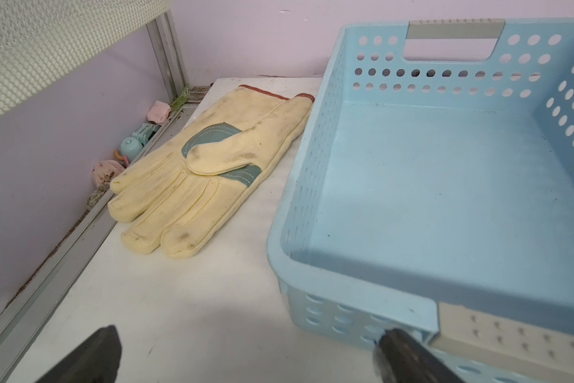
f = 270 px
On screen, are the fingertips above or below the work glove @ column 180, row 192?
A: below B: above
A
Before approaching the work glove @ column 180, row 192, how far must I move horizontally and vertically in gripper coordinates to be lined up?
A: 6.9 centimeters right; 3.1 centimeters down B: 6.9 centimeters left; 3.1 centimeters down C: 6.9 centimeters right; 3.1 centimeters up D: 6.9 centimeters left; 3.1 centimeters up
B
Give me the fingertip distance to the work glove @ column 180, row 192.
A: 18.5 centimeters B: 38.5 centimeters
A
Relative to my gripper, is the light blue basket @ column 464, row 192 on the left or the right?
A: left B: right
B
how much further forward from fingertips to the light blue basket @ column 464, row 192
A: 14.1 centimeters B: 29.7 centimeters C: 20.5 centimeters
A
